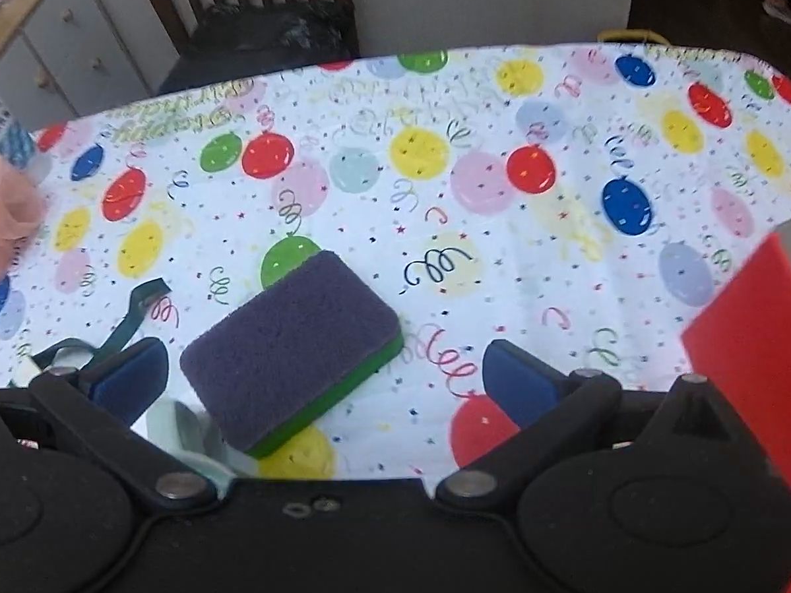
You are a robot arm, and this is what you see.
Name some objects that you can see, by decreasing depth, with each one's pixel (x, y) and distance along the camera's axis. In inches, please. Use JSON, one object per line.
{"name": "dark green ribbon", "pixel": [144, 295], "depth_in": 12.6}
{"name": "purple and green sponge", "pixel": [283, 359], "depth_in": 9.8}

